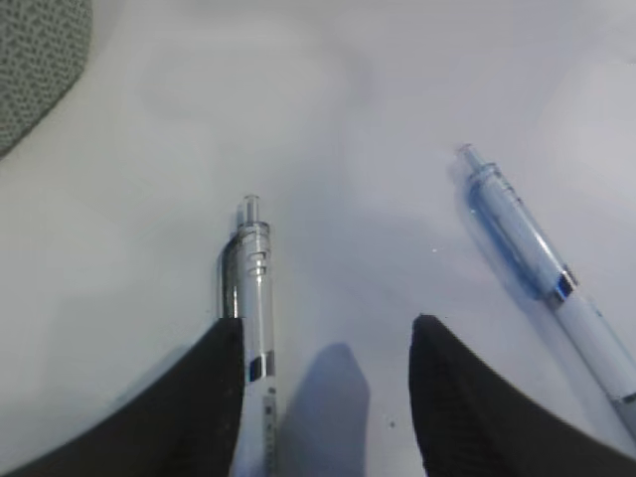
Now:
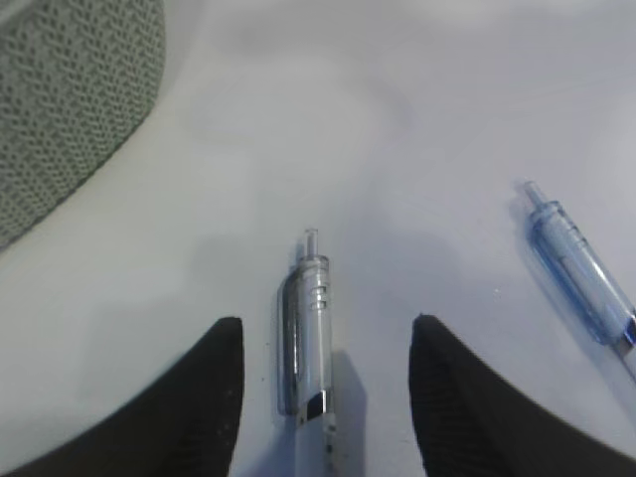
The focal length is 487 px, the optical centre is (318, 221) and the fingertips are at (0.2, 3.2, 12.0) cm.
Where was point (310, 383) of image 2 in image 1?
[250, 348]
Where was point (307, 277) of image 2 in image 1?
[246, 243]
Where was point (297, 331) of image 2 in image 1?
[237, 297]
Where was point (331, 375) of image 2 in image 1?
[271, 339]
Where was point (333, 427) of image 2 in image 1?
[273, 390]
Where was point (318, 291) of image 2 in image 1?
[257, 257]
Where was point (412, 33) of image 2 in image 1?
out of view
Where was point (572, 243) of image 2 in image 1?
[508, 203]
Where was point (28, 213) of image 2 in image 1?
out of view
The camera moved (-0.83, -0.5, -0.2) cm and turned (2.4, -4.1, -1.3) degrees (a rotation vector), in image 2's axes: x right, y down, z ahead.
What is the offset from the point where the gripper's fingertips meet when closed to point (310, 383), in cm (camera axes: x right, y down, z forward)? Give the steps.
In image 1: (250, 348)
Lens distortion: small
With the camera's turn undone = (250, 348) rotated by (-2.4, 4.1, 1.3) degrees = (282, 368)
Shift in x = 282 - 310 = -28 px
Pixels from centre = 282 - 318 = -36 px
Depth = (focal length * move right - pixels from centre * move ahead) / shift = (487 * (-0.83) - (-36) * (-0.2)) / (-28) = (-404.21 - 7.2) / (-28) = -411.41 / (-28) = 14.7 cm
Right of the camera = (x - centre x) * depth / focal length = (310 - 318) * 14.7 / 487 = -0.2 cm
Down from the camera = (y - centre y) * depth / focal length = (383 - 221) * 14.7 / 487 = 4.9 cm
Offset = (right, down, depth) - fingertips = (-0.2, 4.9, 14.7) - (0.2, 3.2, 12.0) = (-0.4, 1.7, 2.7) cm
Between the fingers? no
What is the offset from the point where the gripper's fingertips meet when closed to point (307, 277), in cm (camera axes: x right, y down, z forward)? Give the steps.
In image 1: (246, 243)
Lens distortion: small
With the camera's turn undone = (246, 243) rotated by (-2.4, 4.1, 1.3) degrees = (280, 262)
Shift in x = 280 - 307 = -27 px
Pixels from centre = 280 - 318 = -38 px
Depth = (focal length * move right - pixels from centre * move ahead) / shift = (487 * (-0.83) - (-38) * (-0.2)) / (-27) = (-404.21 - 7.6) / (-27) = -411.81 / (-27) = 15.3 cm
Right of the camera = (x - centre x) * depth / focal length = (307 - 318) * 15.3 / 487 = -0.3 cm
Down from the camera = (y - centre y) * depth / focal length = (277 - 221) * 15.3 / 487 = 1.8 cm
Offset = (right, down, depth) - fingertips = (-0.3, 1.8, 15.3) - (0.2, 3.2, 12.0) = (-0.5, -1.4, 3.3) cm
Between the fingers? no
